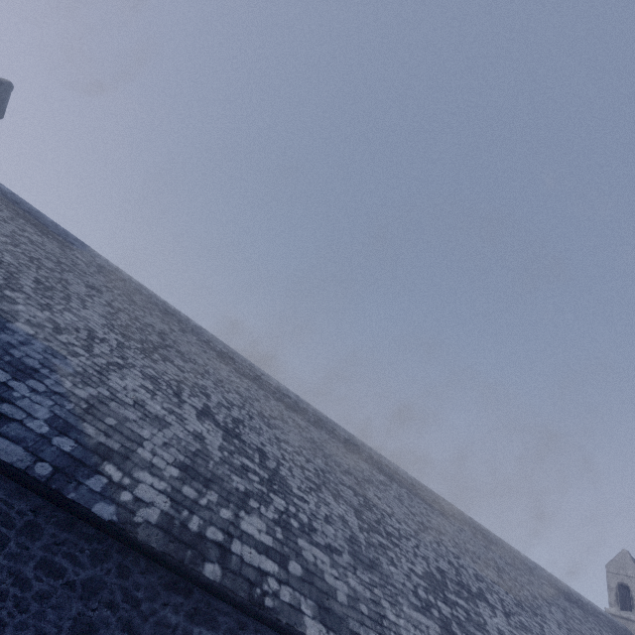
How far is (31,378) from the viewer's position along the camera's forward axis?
618 centimetres

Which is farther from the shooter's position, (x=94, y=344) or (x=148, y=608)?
(x=94, y=344)

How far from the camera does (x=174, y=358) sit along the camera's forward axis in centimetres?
1030

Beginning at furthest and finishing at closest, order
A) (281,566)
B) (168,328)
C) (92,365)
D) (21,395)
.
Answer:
(168,328)
(92,365)
(281,566)
(21,395)

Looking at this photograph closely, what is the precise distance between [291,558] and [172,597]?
2448mm

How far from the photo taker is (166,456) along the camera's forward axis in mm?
6730

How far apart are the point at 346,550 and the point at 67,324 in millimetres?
9160

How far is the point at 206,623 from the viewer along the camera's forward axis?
5148 mm

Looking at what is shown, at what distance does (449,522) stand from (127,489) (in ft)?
46.0

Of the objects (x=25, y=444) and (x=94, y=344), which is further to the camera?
(x=94, y=344)

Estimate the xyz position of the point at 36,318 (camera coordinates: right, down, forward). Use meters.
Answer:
(-6.71, 0.04, 7.58)

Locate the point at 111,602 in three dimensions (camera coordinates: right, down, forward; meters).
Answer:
(-3.09, 4.29, 4.77)

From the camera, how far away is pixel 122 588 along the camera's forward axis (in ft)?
16.0

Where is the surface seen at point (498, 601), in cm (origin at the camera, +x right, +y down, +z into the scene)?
(620, 974, 1088)

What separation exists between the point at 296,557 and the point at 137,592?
3099mm

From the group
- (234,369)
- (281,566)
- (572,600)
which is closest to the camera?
(281,566)

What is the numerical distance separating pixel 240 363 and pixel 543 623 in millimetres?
14889

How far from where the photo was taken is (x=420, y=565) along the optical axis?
9711 mm

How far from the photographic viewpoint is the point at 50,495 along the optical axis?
481cm

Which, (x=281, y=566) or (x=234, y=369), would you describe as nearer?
(x=281, y=566)

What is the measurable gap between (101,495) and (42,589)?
4.06ft

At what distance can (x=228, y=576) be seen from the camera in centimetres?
547

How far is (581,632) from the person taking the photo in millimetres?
13125
